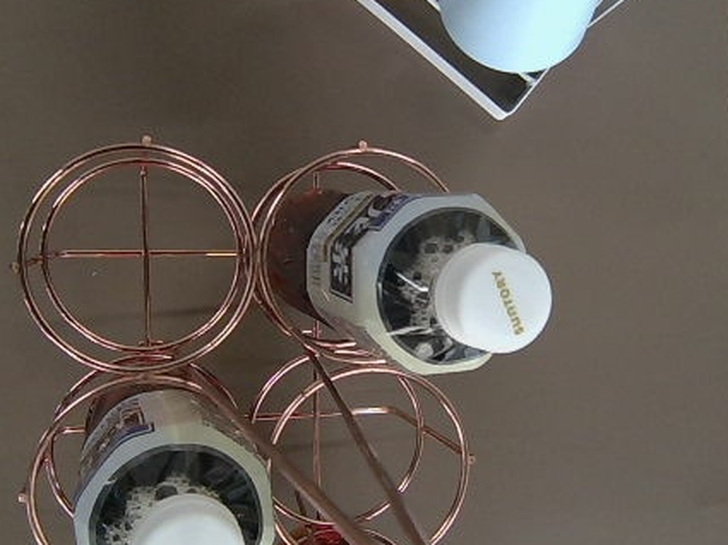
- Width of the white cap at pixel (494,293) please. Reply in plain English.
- The breadth of the white cap at pixel (494,293) is about 3.5cm.
